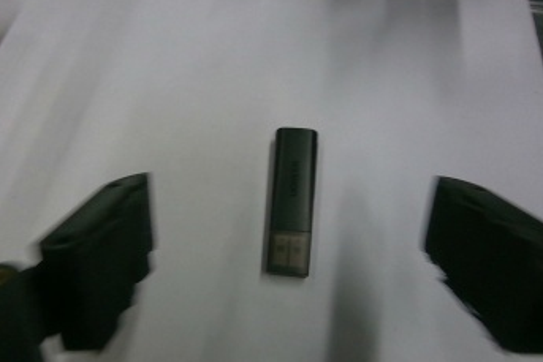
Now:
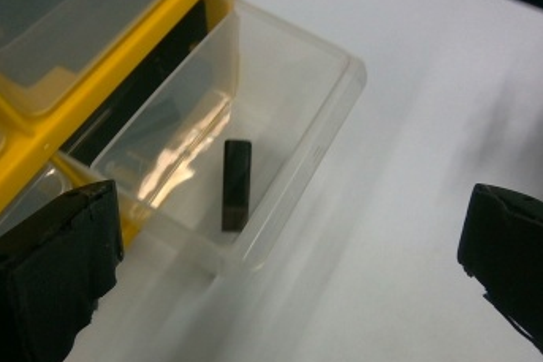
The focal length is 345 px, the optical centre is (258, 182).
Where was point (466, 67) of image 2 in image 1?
out of view
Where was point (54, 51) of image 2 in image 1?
out of view
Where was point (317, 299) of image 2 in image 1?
[52, 179]
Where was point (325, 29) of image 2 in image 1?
out of view
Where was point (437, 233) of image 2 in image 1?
[215, 49]
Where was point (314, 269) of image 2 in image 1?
[46, 145]
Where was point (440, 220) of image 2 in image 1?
[217, 34]
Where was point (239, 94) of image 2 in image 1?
out of view
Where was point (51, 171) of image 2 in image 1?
out of view
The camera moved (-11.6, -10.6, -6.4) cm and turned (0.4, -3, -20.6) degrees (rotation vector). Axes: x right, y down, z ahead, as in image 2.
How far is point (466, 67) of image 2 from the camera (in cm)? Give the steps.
Match in image 1: out of view, so can't triangulate
Estimated depth ≈ 30.9 cm
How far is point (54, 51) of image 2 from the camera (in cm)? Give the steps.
Match in image 1: out of view, so can't triangulate
Estimated depth ≈ 13.6 cm
